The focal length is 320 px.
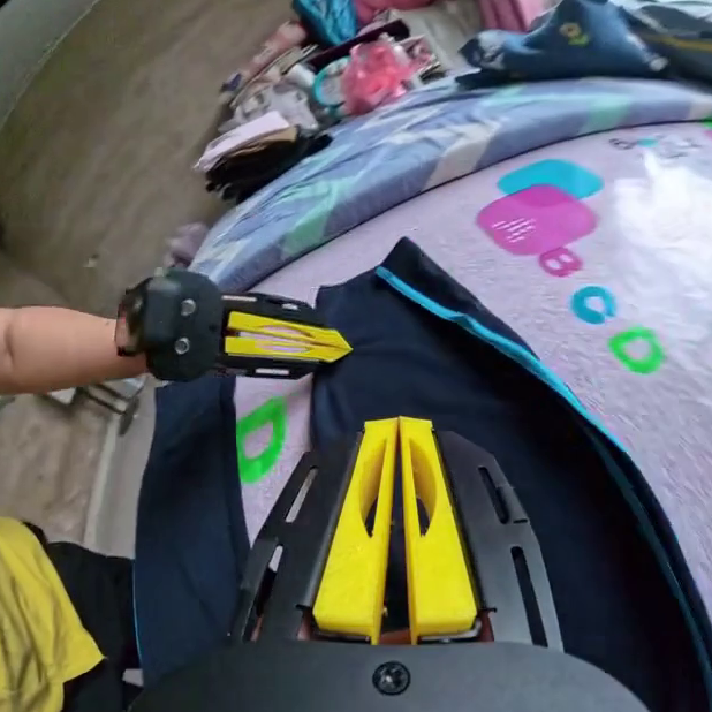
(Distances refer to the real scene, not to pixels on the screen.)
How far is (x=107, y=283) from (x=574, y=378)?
13.508 ft

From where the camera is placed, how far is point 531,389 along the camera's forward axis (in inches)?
7.82

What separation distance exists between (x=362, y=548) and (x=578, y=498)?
15.6 cm

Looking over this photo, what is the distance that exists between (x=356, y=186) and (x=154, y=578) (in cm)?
61.3

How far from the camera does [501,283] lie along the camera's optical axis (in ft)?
0.936

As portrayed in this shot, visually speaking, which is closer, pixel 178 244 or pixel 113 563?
pixel 113 563

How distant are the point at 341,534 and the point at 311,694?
3.9cm

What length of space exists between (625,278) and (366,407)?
254 mm

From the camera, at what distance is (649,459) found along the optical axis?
0.455ft

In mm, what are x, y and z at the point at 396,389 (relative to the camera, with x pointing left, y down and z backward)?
(-32, 26, -254)

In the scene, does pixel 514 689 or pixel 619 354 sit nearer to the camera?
pixel 514 689

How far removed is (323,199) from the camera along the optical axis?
0.533 meters

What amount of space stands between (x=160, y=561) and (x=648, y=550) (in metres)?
0.453

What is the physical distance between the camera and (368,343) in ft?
0.991

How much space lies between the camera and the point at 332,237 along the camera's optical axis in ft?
1.725

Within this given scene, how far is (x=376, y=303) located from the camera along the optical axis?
334mm

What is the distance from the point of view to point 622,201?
0.903 ft

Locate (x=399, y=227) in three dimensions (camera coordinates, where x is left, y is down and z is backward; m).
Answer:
(-0.057, -0.183, -0.445)

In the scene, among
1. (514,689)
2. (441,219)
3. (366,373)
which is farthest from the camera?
(441,219)

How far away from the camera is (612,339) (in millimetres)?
197

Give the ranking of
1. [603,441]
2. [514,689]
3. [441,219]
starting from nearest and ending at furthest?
1. [514,689]
2. [603,441]
3. [441,219]

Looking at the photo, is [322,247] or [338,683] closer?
[338,683]

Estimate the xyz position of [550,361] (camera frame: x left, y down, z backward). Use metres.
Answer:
(-0.143, -0.001, -0.214)
